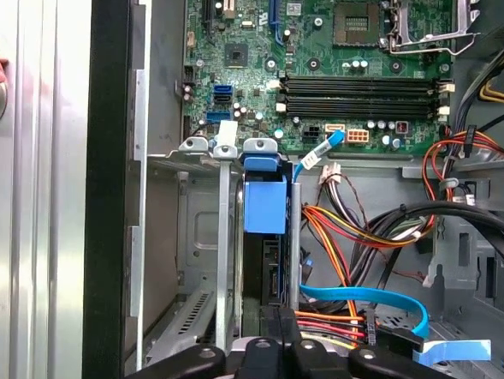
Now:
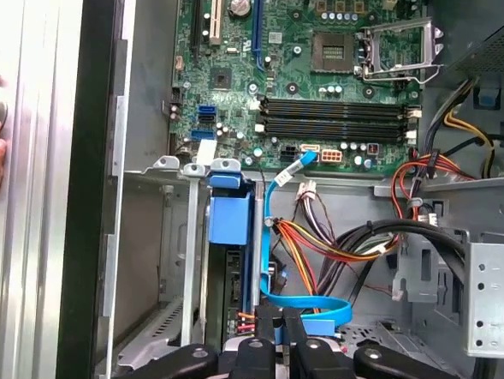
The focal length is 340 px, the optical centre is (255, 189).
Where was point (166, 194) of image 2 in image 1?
[180, 181]
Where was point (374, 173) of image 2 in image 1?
[401, 153]
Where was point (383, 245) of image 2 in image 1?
[416, 229]
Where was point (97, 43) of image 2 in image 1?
[112, 8]
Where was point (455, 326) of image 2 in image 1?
[498, 313]
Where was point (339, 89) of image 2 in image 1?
[364, 64]
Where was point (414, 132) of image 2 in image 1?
[448, 107]
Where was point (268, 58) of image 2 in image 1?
[287, 32]
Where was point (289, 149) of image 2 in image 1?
[312, 130]
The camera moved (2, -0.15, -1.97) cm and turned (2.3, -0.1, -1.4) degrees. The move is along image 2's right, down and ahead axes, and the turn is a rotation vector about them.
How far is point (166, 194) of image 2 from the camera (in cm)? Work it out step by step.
In image 1: (180, 181)
Lens distortion: small
Corrected for the turn = (180, 181) rotated by (-2.3, 0.1, 1.4) degrees = (181, 193)
Disparity in x = 181 - 166 = 15 px
Pixels from centre = 181 - 255 = -74 px
Depth = (focal length * move right - pixels from centre * move ahead) / disparity = (340 * 2 - (-74) * (-1.97)) / 15 = (680 - 145.78) / 15 = 534.22 / 15 = 35.6 cm
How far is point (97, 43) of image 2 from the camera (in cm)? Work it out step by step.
In image 1: (112, 8)
Lens distortion: small
Corrected for the turn = (112, 8) rotated by (-2.3, 0.1, 1.4) degrees = (120, 22)
Disparity in x = 120 - 97 = 23 px
Pixels from centre = 120 - 255 = -135 px
Depth = (focal length * move right - pixels from centre * move ahead) / disparity = (340 * 2 - (-135) * (-1.97)) / 23 = (680 - 265.95) / 23 = 414.05 / 23 = 18.0 cm
